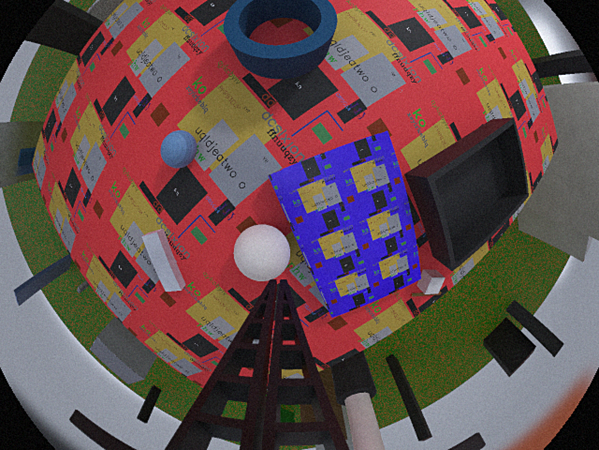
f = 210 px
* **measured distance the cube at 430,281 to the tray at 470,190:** 139 mm.
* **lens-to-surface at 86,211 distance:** 208 mm.
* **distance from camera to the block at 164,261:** 218 mm.
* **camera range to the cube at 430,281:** 227 mm.
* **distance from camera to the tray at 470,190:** 216 mm.
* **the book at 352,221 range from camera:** 201 mm.
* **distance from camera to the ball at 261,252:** 175 mm.
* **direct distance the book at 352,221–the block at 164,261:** 229 mm.
